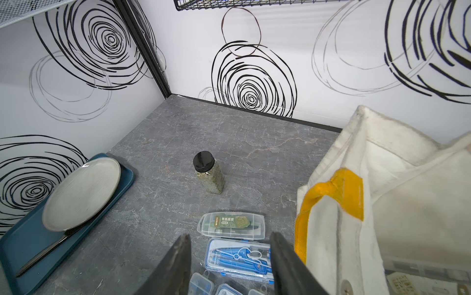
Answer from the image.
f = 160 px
the yellow strap at (344, 186) distance (gripper tips): 11.6 centimetres.
Cam view up-or-down from the gripper axis for the blue-rimmed case at (238, 258): Down.
sideways offset of the blue-rimmed case at (238, 258) from fingertips: Right 1.2 centimetres.
the blue-rimmed case at (238, 258) camera distance: 29.7 centimetres.
fingertip-to-spice jar distance: 24.8 centimetres.
